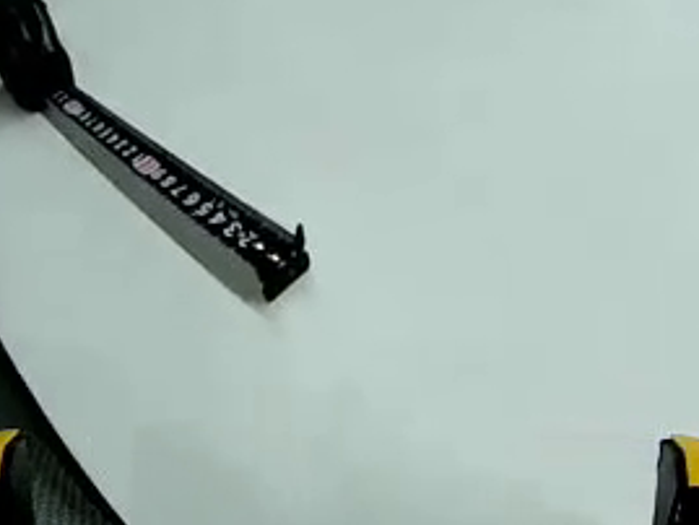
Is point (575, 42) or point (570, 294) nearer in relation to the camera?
point (570, 294)

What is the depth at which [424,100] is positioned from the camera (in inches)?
11.34

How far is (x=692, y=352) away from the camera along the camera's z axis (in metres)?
0.181

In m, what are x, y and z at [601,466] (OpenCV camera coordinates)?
(0.082, 0.071, 0.161)

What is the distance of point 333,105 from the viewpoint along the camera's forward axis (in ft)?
0.951

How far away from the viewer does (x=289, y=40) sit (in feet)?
1.113

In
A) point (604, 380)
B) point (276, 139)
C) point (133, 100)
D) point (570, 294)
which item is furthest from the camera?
point (133, 100)

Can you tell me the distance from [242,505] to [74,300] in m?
0.117

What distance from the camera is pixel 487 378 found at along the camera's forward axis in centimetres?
18.6

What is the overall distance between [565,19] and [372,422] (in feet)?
1.007

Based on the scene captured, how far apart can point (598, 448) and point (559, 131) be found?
166 millimetres

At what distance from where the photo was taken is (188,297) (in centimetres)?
21.6

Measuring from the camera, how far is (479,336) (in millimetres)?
197

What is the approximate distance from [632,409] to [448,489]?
7.1 centimetres

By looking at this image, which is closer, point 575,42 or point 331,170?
point 331,170

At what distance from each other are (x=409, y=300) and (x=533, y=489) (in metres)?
0.085

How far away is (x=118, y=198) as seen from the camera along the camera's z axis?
256mm

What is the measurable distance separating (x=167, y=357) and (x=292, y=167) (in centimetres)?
11.0

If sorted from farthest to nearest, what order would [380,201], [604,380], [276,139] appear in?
[276,139], [380,201], [604,380]

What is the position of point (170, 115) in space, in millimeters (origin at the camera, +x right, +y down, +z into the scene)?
(-103, -82, 295)

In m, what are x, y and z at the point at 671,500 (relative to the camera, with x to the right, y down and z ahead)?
(0.063, 0.050, 0.089)

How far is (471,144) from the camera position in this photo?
263mm

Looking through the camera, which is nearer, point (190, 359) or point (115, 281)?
point (190, 359)
